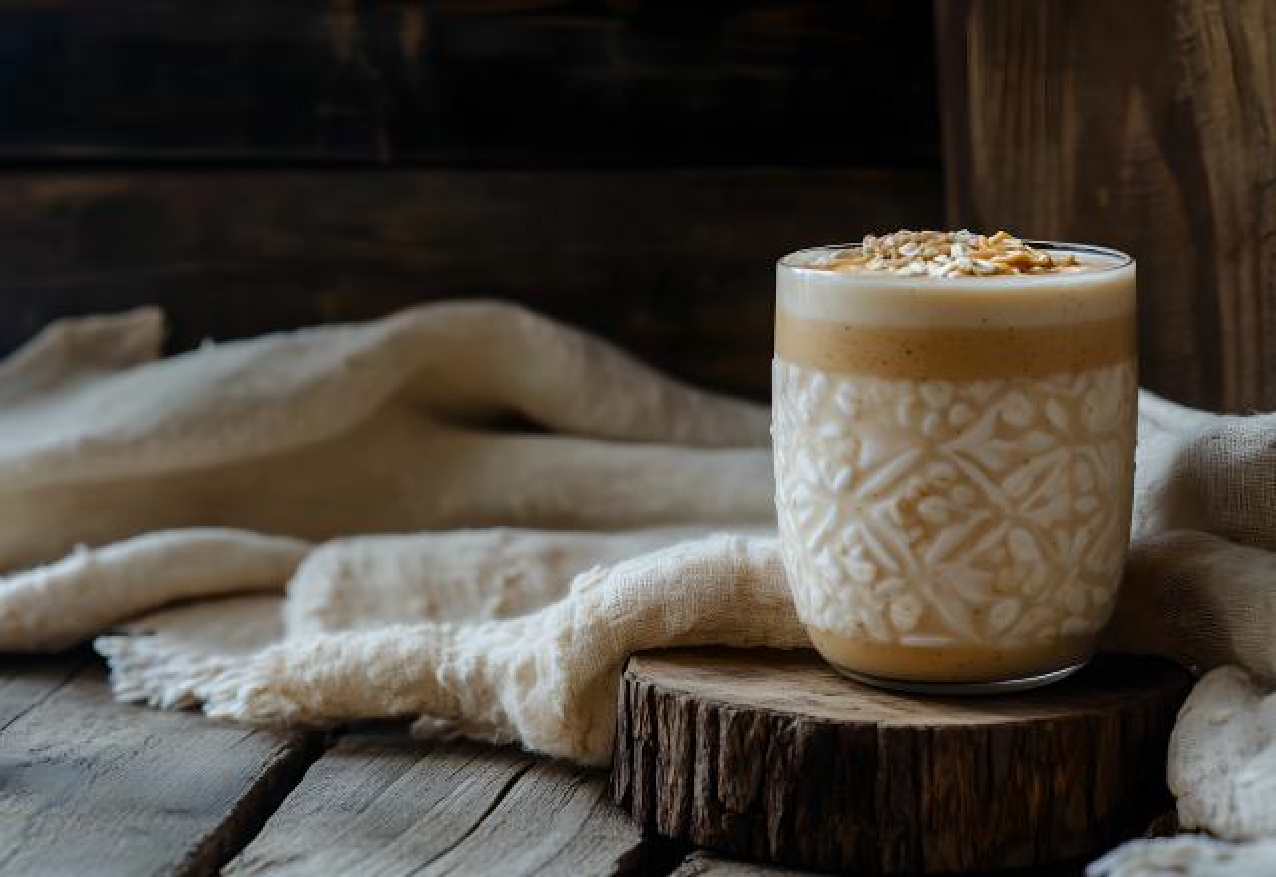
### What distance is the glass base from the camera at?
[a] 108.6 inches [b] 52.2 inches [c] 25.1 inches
c

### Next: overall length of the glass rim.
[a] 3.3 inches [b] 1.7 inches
a

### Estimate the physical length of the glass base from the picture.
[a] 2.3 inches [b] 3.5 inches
a

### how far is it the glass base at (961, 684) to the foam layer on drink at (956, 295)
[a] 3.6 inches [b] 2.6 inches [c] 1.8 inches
a

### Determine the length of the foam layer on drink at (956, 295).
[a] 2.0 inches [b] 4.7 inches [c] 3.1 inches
c

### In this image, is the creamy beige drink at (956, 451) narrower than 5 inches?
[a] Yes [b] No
a

